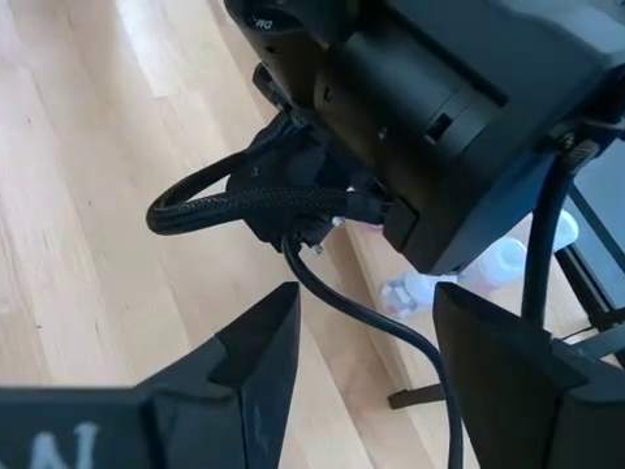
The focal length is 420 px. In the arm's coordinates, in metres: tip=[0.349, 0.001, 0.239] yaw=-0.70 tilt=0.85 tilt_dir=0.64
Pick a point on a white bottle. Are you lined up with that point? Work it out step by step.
White bottle: pixel (406, 292)
Where the gripper would land if it went straight down: (258, 398)
Offset right in the picture ≈ 0.105 m
Offset up in the picture ≈ 0.075 m
Picture right, in the arm's axes = (cos(yaw), sin(yaw)) = (cos(-0.70), sin(-0.70)) = (0.765, -0.644)
Picture up, in the arm's axes = (-sin(yaw), cos(yaw)) = (0.644, 0.765)
Move = offset right · picture right + offset up · picture up = 0.105 · (0.765, -0.644) + 0.075 · (0.644, 0.765) = (0.129, -0.010) m
New position = tip + move = (0.349, 0.001) + (0.129, -0.010) = (0.478, -0.009) m
Length of the move = √(0.129² + (-0.010)²) = 0.129 m
Lined up (within 0.02 m)? 0.129 ≥ 0.02, so no
